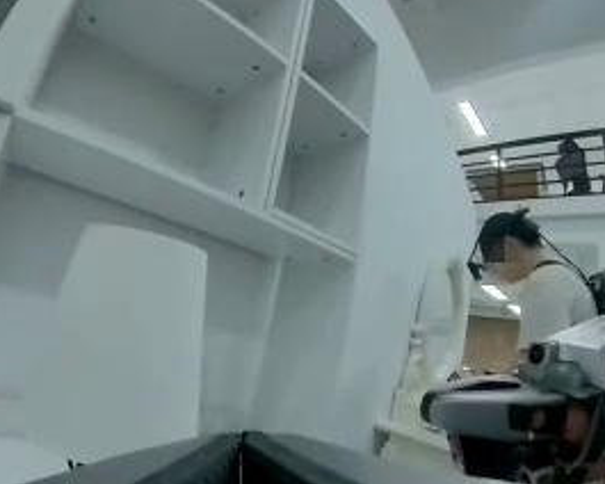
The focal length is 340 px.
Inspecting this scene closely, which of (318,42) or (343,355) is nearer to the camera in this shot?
(343,355)

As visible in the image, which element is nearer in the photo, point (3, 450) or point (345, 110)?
point (3, 450)

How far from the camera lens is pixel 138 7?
1.725 ft

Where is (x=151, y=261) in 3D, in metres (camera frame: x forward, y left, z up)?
(0.236, 0.110, -0.013)

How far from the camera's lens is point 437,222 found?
1.79 metres

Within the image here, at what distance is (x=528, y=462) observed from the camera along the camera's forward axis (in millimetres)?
218

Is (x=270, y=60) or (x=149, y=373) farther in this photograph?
(x=270, y=60)

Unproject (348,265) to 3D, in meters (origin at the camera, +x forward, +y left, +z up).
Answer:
(0.806, -0.107, -0.055)

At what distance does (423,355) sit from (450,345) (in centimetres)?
44.4

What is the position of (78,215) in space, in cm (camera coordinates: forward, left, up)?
(57.5, 42.4, 5.9)

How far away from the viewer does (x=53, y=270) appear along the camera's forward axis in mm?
533

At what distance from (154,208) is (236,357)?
42.8 cm

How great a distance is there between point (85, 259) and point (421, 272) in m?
1.57

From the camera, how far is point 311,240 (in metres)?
0.69

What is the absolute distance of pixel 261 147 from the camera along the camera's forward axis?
63.7 cm

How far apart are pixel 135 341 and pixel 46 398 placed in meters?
0.08

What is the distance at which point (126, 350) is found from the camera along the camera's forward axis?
0.21 meters

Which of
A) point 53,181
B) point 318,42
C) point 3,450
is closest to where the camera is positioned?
point 3,450

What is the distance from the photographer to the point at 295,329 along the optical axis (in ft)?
2.78

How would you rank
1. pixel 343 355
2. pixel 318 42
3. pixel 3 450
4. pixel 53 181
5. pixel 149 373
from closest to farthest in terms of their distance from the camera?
1. pixel 149 373
2. pixel 3 450
3. pixel 53 181
4. pixel 343 355
5. pixel 318 42

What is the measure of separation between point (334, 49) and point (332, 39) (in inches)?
1.41

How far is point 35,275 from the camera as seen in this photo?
0.51 metres

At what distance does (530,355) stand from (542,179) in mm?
4675
